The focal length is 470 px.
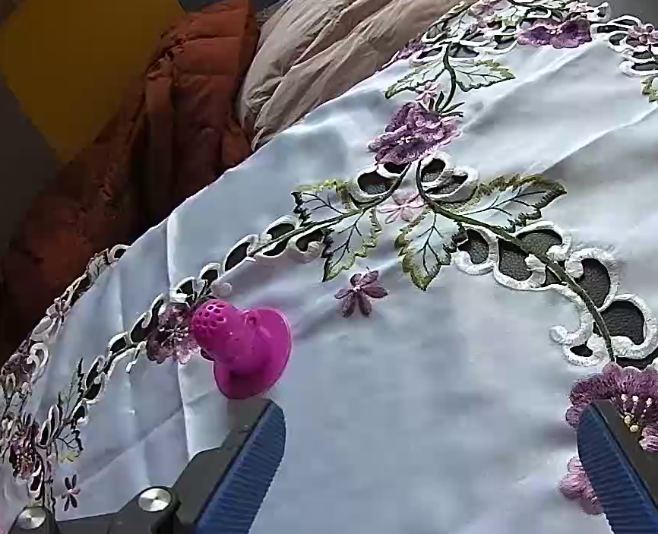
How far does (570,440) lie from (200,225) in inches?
12.45

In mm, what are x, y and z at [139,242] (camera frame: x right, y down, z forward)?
(-184, -24, 425)

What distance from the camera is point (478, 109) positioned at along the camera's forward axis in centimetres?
29.1

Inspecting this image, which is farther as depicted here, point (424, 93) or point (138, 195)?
point (138, 195)

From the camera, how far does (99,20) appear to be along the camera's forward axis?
719 mm

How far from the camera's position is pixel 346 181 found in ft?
1.026

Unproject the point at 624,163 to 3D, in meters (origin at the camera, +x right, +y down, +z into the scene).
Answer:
(0.153, -0.057, 0.206)

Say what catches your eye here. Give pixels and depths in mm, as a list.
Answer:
- magenta toy [244,352]: 249 mm

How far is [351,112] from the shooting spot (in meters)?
0.359

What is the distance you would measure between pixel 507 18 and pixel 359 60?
161 millimetres

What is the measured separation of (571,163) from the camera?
0.739 feet

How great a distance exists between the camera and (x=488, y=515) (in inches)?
6.04

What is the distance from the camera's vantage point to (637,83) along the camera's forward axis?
0.769 feet

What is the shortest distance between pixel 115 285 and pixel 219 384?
0.196 meters

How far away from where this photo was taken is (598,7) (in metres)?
0.297

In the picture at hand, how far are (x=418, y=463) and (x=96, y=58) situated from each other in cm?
89.6

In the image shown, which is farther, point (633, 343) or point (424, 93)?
point (424, 93)

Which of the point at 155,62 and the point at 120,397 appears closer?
the point at 120,397
